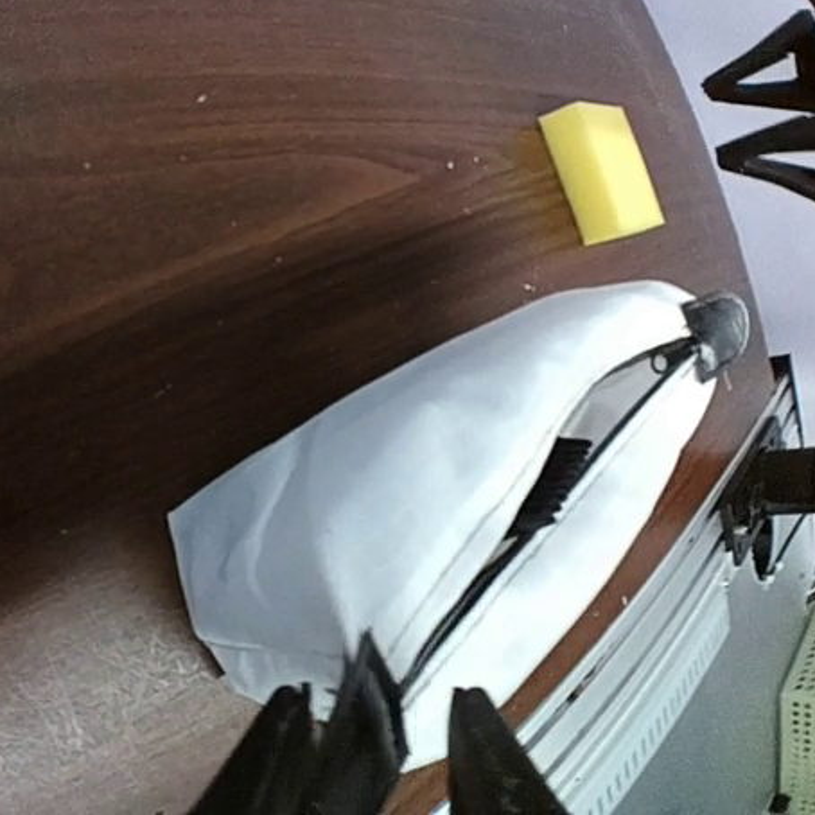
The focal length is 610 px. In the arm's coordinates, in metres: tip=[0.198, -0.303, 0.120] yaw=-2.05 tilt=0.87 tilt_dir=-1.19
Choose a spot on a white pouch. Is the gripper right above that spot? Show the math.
White pouch: at (361, 523)
Where the gripper would land: (372, 711)
Error right in the image ≈ 0.011 m
Error up in the image ≈ 0.033 m
Image right, in the arm's axes = (cos(yaw), sin(yaw)) = (cos(-2.05), sin(-2.05)) = (-0.461, -0.887)
Image up, in the arm's axes = (-sin(yaw), cos(yaw)) = (0.887, -0.461)
Move = error right × image right + error up × image up = 0.011 × (-0.461, -0.887) + 0.033 × (0.887, -0.461) = (0.024, -0.025) m
New position = tip + move = (0.198, -0.303) + (0.024, -0.025) = (0.222, -0.328) m
Distance to move = √(0.024² + (-0.025)²) = 0.035 m
Lined up (within 0.02 m)? 0.035 ≥ 0.02, so no
